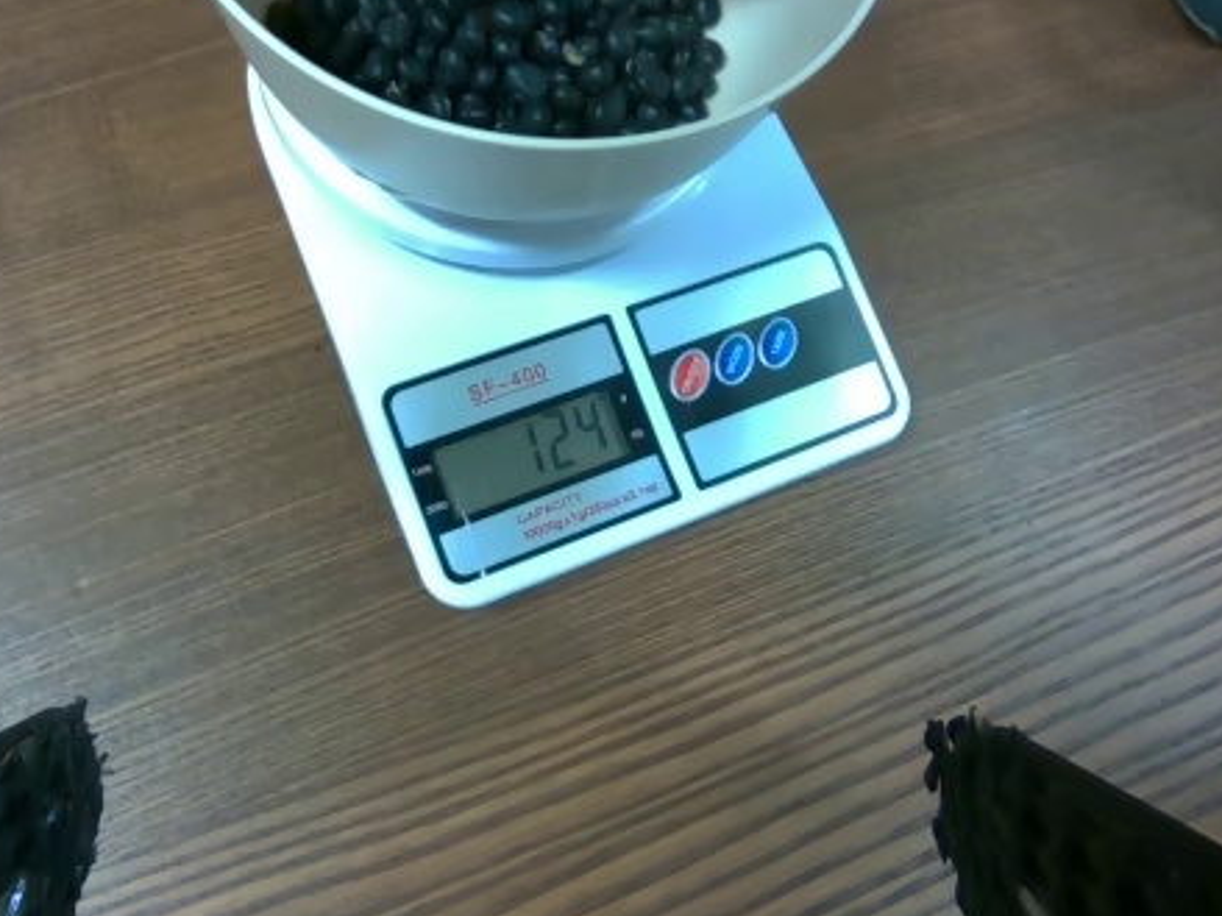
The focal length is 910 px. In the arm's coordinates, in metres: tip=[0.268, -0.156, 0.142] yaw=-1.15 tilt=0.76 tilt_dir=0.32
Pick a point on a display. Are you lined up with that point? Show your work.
Display: pixel (552, 449)
Going straight down, the gripper lands at: (480, 739)
Gap right in the picture: about 0.016 m
Gap up in the picture: about 0.075 m
Picture right, in the arm's axes = (cos(yaw), sin(yaw)) = (cos(-1.15), sin(-1.15)) = (0.408, -0.913)
Picture up, in the arm's axes = (-sin(yaw), cos(yaw)) = (0.913, 0.408)
Move = gap right * picture right + gap up * picture up = 0.016 * (0.408, -0.913) + 0.075 * (0.913, 0.408) = (0.075, 0.016) m
Target = tip + move = (0.268, -0.156) + (0.075, 0.016) = (0.343, -0.140) m
Length of the move = sqrt(0.075^2 + 0.016^2) = 0.077 m
Lined up (within 0.02 m)? 0.077 >= 0.02, so no
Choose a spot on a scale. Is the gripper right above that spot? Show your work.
Scale: pixel (789, 360)
Going straight down, the gripper lands at: (480, 739)
Gap right in the picture: about 0.085 m
Gap up in the picture: about 0.106 m
Picture right, in the arm's axes = (cos(yaw), sin(yaw)) = (cos(-1.15), sin(-1.15)) = (0.408, -0.913)
Picture up, in the arm's axes = (-sin(yaw), cos(yaw)) = (0.913, 0.408)
Move = gap right * picture right + gap up * picture up = 0.085 * (0.408, -0.913) + 0.106 * (0.913, 0.408) = (0.131, -0.034) m
Target = tip + move = (0.268, -0.156) + (0.131, -0.034) = (0.399, -0.190) m
Length of the move = sqrt(0.131^2 + (-0.034)^2) = 0.135 m
Lined up (within 0.02 m)? 0.135 >= 0.02, so no
